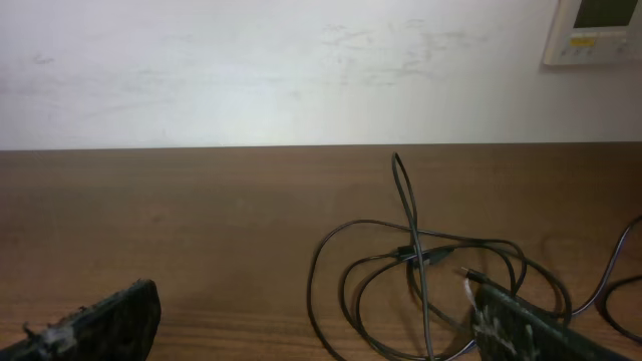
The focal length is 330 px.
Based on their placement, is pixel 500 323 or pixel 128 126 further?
pixel 128 126

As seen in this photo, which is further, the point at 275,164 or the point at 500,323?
the point at 275,164

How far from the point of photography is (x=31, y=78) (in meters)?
0.59

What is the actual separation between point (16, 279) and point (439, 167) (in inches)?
22.32

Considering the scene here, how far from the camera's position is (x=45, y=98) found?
0.61m

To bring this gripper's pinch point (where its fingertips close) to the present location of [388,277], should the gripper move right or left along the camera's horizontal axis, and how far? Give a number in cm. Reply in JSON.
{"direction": "right", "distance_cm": 7.1}

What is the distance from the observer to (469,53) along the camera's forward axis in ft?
1.78

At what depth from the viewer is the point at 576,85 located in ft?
1.82

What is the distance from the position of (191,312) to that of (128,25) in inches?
19.63

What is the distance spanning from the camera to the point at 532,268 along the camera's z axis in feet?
1.08

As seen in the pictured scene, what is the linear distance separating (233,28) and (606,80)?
63.8 cm

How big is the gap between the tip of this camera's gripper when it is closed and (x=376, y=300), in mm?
229

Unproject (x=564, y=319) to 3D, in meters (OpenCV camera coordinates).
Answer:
(0.212, 0.121, 0.278)

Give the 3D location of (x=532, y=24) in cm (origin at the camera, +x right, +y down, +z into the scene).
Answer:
(34.3, -24.8, 51.6)

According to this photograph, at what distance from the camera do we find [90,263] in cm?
36.2

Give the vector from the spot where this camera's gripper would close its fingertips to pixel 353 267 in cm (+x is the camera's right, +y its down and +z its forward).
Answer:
(3.7, 5.8, 24.8)

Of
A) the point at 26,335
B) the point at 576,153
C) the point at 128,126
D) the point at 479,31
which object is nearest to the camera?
the point at 26,335

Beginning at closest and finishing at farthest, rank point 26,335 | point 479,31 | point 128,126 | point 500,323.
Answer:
point 500,323 → point 26,335 → point 479,31 → point 128,126

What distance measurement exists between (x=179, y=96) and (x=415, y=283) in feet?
1.70

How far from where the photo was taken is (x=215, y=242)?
38.6 centimetres

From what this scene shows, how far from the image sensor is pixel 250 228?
1.343 ft

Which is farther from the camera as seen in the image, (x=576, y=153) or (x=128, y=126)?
(x=128, y=126)

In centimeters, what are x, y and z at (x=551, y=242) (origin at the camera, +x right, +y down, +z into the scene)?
(26.4, 7.1, 36.5)

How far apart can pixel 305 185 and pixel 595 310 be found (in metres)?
0.36

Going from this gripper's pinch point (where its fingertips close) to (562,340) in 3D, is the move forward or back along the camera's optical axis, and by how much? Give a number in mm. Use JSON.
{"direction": "back", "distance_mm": 32}

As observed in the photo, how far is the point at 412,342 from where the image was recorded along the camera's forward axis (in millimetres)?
265
